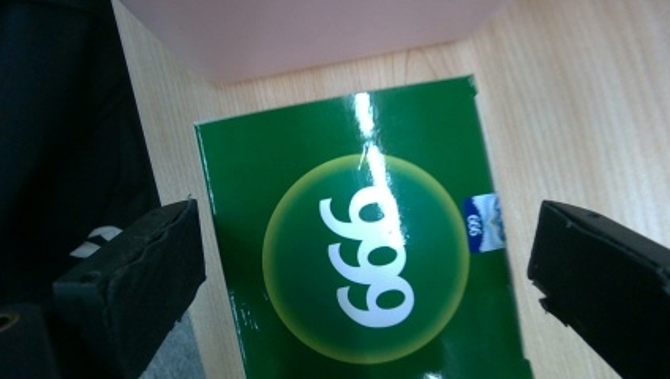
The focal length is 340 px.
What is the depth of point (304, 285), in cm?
8.9
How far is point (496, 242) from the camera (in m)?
0.09
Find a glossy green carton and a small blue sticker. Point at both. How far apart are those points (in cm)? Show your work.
Glossy green carton: pixel (354, 201), depth ≈ 9.0 cm
Small blue sticker: pixel (482, 213), depth ≈ 9.2 cm
Gap in the image plane ≈ 3.5 cm
Depth gap = 9.2 − 9.0 = 0.2 cm
Straight-line distance = √(gap in the image plane² + depth gap²) = √(3.5² + 0.2²) = 3.5 cm
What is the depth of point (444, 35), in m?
0.16
